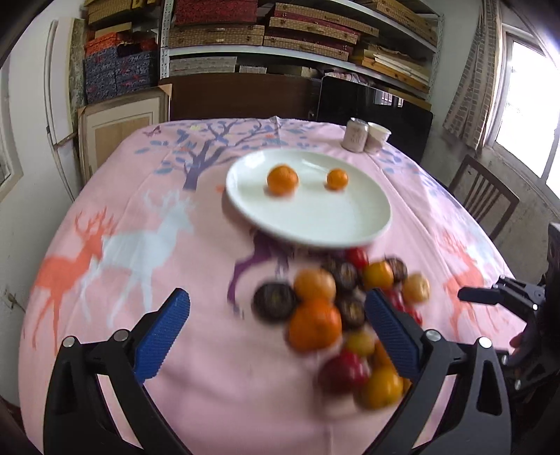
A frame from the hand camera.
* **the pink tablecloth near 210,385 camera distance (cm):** 14
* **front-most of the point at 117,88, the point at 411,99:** point at 117,88
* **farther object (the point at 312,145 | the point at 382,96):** point at 382,96
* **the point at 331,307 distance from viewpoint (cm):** 17
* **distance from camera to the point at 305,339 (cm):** 15
